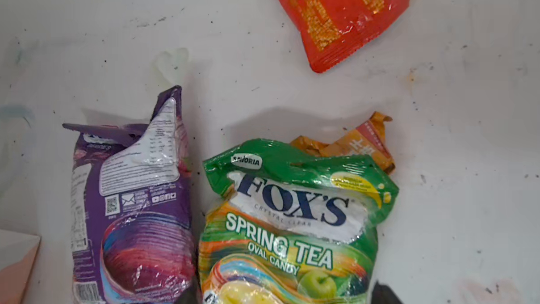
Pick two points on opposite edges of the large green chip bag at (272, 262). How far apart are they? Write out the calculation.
Physical span ≈ 11.0 cm
Opposite edges: (199, 258), (372, 269)
Apparent span = sqrt((372 - 199)^2 + (269 - 258)^2) = 173 px
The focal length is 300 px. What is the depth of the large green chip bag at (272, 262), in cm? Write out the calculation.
Distance = focal length * physical span / apparent span = 300 * 11.0 / 173 = 19.1 cm
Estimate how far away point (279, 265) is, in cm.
18.0
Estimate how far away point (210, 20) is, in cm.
28.1
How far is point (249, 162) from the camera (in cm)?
20.4
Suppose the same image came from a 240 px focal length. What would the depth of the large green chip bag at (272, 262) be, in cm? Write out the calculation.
Distance = focal length * physical span / apparent span = 240 * 11.0 / 173 = 15.3 cm
